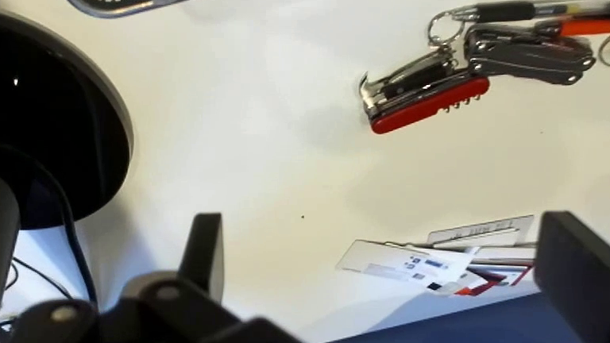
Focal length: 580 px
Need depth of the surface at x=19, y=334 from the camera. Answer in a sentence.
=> It's about 3.9 in away.
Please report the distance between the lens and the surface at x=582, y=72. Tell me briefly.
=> About 16.8 in from the camera.
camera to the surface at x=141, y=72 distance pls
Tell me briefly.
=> 15.0 in, roughly.
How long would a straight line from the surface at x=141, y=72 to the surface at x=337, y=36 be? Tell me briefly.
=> approx 5.2 in
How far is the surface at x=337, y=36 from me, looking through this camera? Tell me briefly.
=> 15.3 in.
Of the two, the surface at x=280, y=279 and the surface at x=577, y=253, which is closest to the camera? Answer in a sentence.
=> The surface at x=577, y=253 sits closer.
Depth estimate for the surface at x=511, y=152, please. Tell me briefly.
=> About 20.0 in.
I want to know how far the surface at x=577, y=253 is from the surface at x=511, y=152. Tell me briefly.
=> Best guess: 15.1 in.
